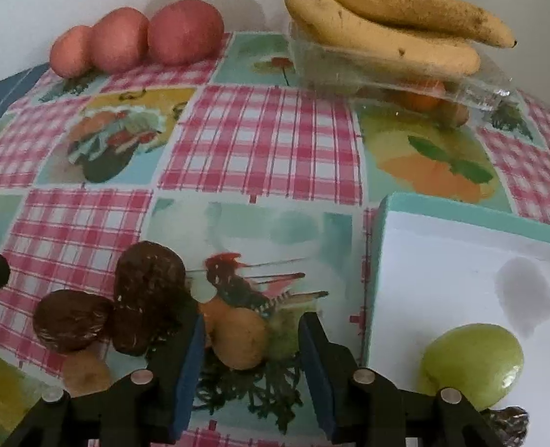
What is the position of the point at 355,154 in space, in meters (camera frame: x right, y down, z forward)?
(0.051, -0.044, 0.183)

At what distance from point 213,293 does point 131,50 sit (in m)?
0.265

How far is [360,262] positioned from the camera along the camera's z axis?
0.486ft

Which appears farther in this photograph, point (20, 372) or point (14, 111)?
point (14, 111)

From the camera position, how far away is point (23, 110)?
248 mm

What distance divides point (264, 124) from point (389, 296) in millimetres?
136

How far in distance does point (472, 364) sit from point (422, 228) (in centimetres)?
7.6

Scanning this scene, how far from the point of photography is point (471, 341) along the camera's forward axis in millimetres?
91

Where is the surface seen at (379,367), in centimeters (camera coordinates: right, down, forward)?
(4.8, 6.3, 11.7)

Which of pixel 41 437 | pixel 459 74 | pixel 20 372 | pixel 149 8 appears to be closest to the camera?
pixel 41 437

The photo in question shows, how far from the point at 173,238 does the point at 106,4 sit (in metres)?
0.362

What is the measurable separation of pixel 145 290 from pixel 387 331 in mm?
110

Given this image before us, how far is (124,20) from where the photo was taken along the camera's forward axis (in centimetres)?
22.8

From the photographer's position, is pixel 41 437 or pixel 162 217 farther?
pixel 162 217

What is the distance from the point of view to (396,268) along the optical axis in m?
0.141

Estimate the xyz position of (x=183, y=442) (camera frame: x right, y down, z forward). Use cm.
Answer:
(-3.9, 9.8, 10.3)

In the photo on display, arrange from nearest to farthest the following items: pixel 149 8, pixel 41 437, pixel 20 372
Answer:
pixel 41 437
pixel 20 372
pixel 149 8

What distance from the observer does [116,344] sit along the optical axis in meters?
0.113

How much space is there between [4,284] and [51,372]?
5.6 centimetres

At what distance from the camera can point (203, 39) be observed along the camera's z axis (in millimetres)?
241

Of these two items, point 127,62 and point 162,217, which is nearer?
point 162,217

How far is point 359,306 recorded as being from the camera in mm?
138

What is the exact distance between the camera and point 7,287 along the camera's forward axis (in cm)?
13.9
